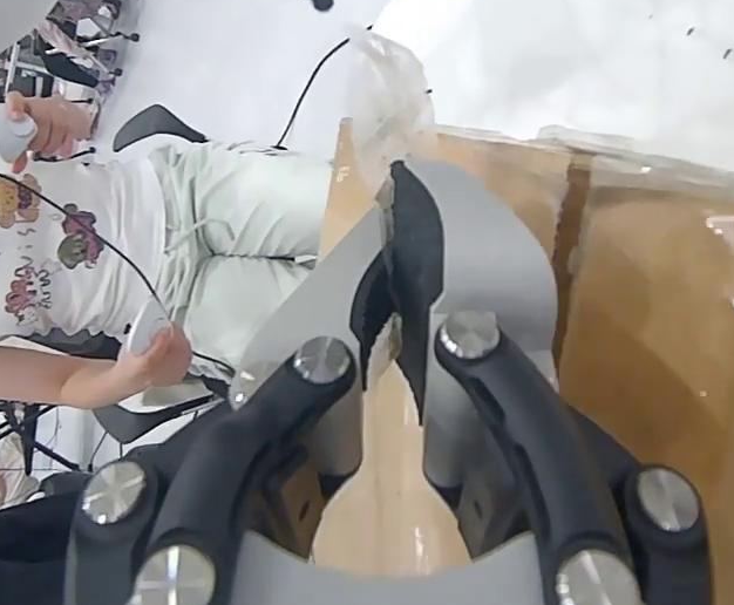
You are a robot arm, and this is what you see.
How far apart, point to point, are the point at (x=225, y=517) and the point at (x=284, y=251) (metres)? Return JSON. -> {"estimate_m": 0.795}
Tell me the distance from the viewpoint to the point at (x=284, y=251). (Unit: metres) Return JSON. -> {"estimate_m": 0.850}
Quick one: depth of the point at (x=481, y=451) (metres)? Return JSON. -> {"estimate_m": 0.084}
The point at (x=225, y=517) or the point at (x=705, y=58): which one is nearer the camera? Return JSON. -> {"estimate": "point at (x=225, y=517)"}
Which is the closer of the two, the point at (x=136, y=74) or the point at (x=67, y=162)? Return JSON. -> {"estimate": "point at (x=67, y=162)"}
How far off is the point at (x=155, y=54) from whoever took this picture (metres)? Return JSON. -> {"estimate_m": 3.063}
